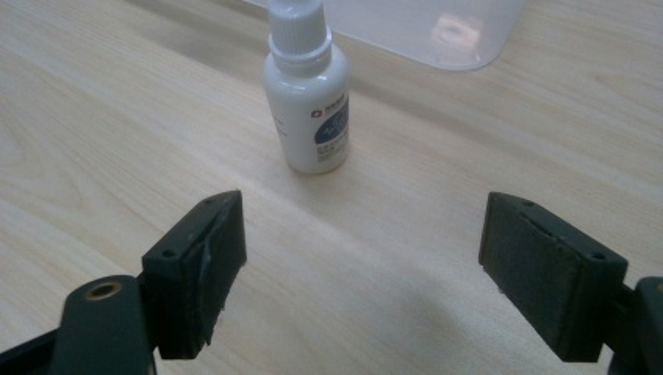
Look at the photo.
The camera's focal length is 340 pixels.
Q: From where this photo was taken, how far away is the small white dropper bottle at pixel (308, 97)?
A: 0.113 m
Q: From where this photo was taken, how far away is the ribbed white cap at pixel (299, 25)?
A: 0.097 m
Q: From where this photo was taken, how far away is the spot at (285, 264)?
A: 0.136 m
Q: From where this photo was taken, how far away is the spot at (272, 203)?
A: 0.149 m
Q: From where this photo was taken, how far away is the spot at (562, 78)?
A: 0.176 m
Q: From where this photo was taken, how far away is the spot at (410, 194)?
A: 0.148 m
Q: What is the distance between the camera and the spot at (616, 146)?
A: 0.156 m
